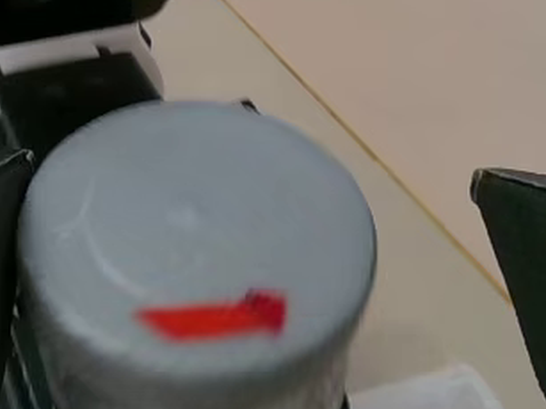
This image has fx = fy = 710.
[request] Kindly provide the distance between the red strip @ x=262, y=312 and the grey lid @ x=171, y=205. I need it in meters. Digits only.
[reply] 0.018
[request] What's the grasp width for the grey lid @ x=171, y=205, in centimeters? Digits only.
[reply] 4.4
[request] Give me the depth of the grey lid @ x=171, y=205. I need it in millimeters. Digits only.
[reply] 89
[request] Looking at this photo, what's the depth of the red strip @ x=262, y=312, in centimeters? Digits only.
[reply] 7.8
